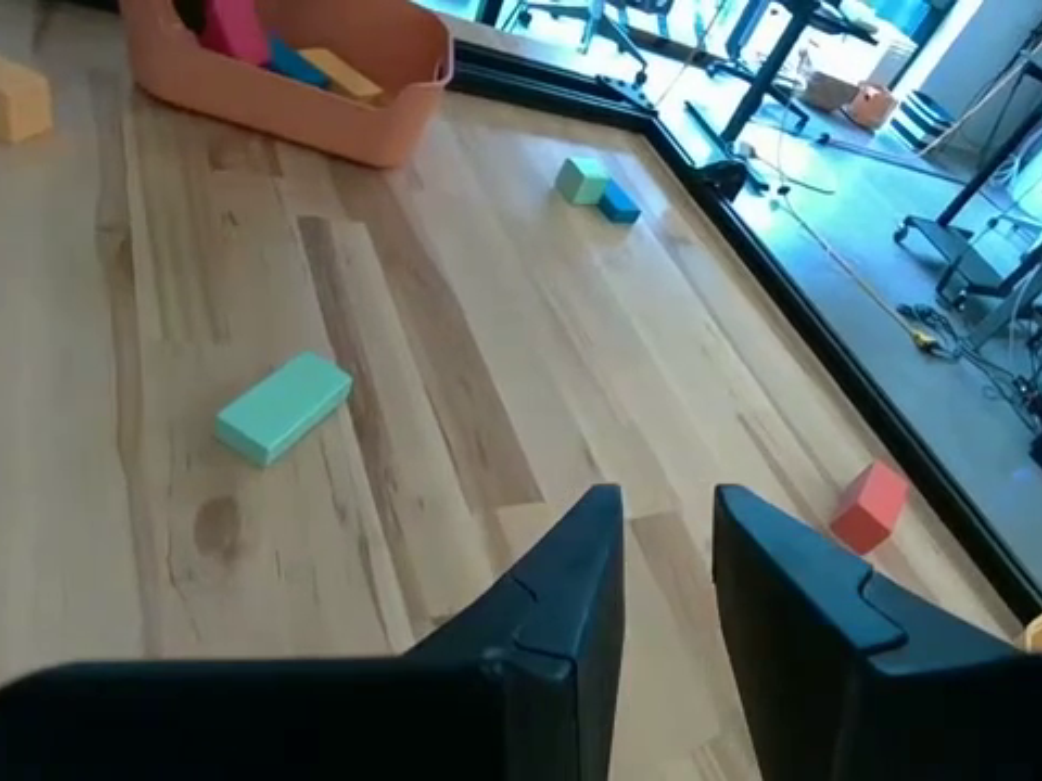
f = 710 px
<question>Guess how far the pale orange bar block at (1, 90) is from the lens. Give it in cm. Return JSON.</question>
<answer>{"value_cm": 36.0}</answer>
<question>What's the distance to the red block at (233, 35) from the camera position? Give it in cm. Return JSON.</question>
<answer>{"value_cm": 44.6}</answer>
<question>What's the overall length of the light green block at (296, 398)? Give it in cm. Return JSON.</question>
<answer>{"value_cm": 6.1}</answer>
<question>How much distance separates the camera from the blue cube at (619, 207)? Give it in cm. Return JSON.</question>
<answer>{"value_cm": 61.7}</answer>
